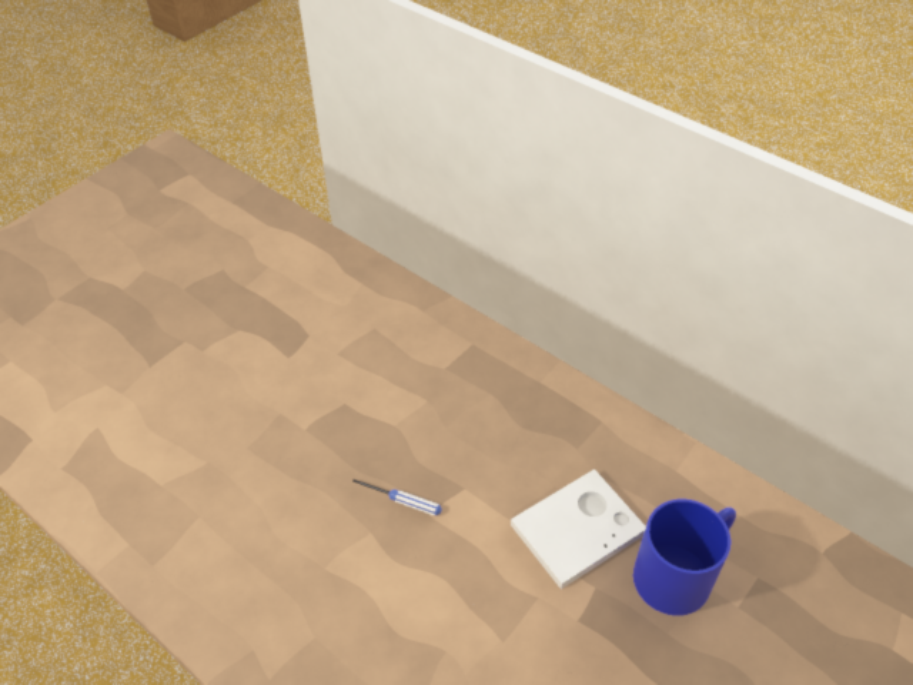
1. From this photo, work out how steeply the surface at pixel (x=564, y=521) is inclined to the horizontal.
0 degrees
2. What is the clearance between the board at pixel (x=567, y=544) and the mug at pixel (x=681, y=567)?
15 mm
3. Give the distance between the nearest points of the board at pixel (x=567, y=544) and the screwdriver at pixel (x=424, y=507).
78 mm
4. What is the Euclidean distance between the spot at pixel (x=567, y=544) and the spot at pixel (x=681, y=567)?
123 mm
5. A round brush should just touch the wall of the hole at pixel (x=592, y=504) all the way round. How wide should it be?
32 mm
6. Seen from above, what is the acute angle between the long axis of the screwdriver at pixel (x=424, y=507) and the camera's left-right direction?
22 degrees
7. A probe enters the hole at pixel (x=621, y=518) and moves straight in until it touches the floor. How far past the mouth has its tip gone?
6 mm
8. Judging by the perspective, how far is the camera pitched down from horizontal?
49 degrees
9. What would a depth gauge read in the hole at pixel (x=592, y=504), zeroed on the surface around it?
10 mm
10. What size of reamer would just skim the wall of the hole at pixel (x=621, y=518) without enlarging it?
17 mm
